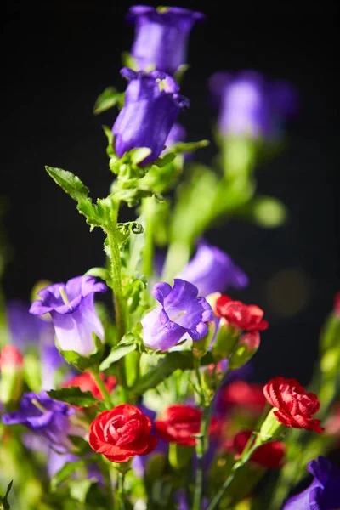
Check whether the distance from the camera to the green stem near x=116, y=291 is below 0.7 m. Answer yes or no. Answer: Yes
Work out how far the red carnation near x=121, y=433 is from the camera's viewpoint. [m] Tell me briefly. Answer: Depth: 0.46 m.
Check whether the distance from the camera to the green leaf near x=167, y=370 is below 0.6 m. Answer yes or no. Answer: Yes
